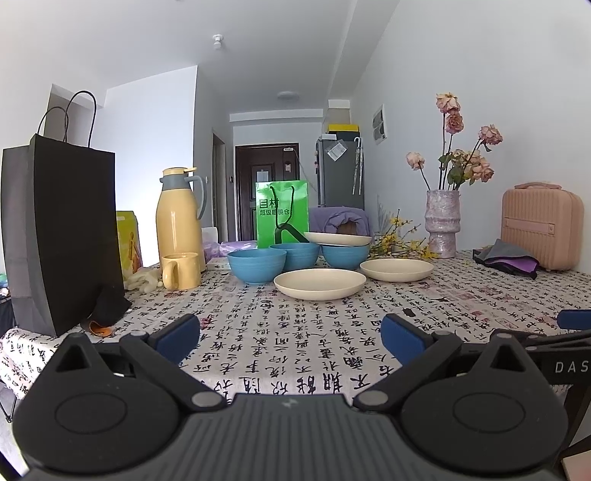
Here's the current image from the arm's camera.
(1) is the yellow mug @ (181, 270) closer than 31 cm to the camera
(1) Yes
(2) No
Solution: 2
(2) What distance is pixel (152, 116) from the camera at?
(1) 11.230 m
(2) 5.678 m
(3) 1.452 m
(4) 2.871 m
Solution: 4
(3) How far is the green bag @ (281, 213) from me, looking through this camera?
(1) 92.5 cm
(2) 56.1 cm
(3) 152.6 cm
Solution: 1
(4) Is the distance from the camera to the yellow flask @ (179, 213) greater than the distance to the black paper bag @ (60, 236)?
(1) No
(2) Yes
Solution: 2
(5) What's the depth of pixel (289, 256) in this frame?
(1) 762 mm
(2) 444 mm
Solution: 1
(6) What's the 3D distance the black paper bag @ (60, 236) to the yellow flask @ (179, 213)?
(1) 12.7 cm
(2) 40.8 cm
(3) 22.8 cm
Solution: 2
